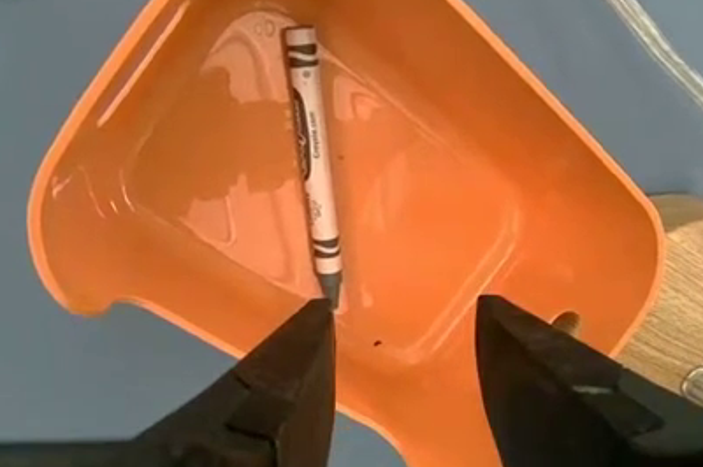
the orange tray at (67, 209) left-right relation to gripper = left
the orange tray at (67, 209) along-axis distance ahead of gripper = 2 centimetres
